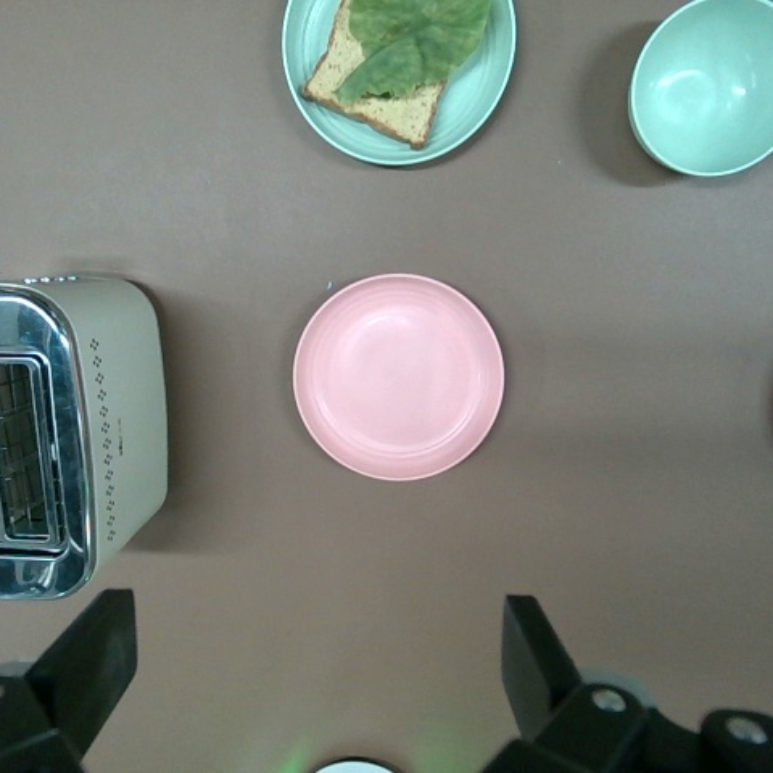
[request] How far is the silver toaster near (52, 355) from where the picture was taken, in cm?
[reply] 45.2 cm
[request] How far must I translate sideways so my jaws align with the silver toaster, in cm?
[reply] Left 21.3 cm
[request] Which vertical way does the arm shift, in its camera's picture, to aim straight at the silver toaster?
[reply] Up
